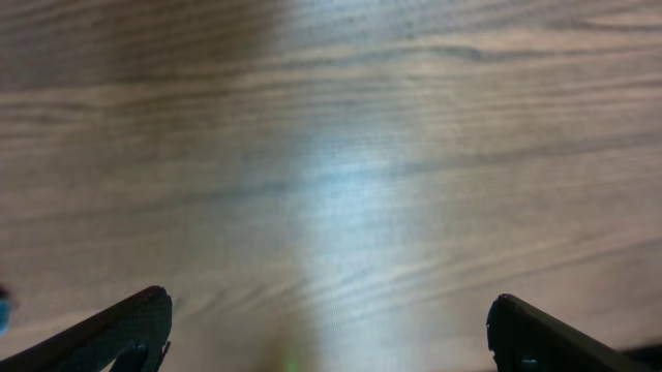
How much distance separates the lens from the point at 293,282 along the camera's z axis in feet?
0.83

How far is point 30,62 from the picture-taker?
150 mm

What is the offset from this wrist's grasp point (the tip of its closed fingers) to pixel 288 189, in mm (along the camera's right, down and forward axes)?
(-26, -32, 110)

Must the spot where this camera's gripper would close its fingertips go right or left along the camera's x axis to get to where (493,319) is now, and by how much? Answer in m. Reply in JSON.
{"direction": "right", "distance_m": 0.046}

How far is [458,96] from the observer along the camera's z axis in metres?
0.18

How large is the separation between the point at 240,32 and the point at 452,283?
242 mm

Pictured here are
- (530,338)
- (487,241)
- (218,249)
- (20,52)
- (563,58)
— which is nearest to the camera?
(530,338)

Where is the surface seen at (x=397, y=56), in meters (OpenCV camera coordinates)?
(0.033, -0.065, 0.167)

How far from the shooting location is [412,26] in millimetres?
160

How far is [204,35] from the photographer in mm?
152

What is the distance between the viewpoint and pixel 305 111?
0.18m

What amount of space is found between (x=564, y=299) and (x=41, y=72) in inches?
16.33

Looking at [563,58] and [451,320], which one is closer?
[563,58]

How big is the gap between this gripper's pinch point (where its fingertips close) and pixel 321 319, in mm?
206

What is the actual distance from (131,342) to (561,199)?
26.5 cm

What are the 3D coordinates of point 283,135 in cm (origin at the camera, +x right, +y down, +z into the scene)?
(-2.6, -2.8, 18.5)

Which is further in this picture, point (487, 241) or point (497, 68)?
point (487, 241)

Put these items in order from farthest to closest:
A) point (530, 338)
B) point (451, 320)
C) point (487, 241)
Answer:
1. point (451, 320)
2. point (487, 241)
3. point (530, 338)

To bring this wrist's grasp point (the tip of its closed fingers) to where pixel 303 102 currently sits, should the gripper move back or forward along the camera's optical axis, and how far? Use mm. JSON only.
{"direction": "forward", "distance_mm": 80}

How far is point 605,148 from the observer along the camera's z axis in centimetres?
21.5

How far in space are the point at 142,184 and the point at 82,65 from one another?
67mm

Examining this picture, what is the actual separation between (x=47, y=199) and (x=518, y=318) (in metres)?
0.24

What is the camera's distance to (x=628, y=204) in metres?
0.25

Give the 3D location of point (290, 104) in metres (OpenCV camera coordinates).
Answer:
(-0.022, -0.043, 0.175)

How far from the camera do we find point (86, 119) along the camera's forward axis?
0.17 m

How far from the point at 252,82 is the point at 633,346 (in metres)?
0.50

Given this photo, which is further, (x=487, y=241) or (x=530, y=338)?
(x=487, y=241)
